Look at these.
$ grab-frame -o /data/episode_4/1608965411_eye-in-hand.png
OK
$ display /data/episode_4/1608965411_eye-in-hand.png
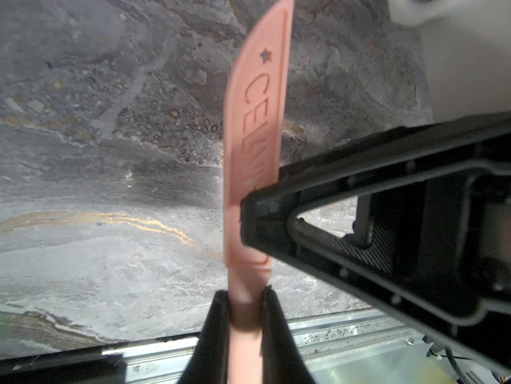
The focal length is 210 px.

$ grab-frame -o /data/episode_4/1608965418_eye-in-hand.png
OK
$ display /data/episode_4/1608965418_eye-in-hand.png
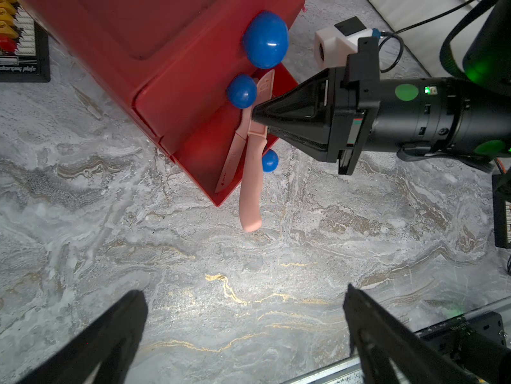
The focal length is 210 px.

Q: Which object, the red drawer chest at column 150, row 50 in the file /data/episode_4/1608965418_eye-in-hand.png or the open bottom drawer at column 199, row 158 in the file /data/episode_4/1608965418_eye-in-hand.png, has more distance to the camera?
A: the open bottom drawer
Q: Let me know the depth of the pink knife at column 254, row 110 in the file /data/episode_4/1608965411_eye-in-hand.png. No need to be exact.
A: 7 centimeters
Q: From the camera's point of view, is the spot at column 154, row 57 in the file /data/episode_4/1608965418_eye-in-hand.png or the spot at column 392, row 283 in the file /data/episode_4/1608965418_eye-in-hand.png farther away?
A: the spot at column 392, row 283 in the file /data/episode_4/1608965418_eye-in-hand.png
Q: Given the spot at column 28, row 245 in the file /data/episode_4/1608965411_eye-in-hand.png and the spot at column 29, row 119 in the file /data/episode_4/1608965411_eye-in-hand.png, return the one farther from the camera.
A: the spot at column 28, row 245 in the file /data/episode_4/1608965411_eye-in-hand.png
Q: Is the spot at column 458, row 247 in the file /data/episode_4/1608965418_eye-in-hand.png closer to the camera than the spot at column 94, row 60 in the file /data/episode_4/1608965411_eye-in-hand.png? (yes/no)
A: no
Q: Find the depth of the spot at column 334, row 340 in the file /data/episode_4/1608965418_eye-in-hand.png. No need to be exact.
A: 36 centimeters
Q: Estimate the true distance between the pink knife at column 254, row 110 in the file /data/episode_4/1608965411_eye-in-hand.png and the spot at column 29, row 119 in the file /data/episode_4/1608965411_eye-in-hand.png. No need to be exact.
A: 10 centimeters
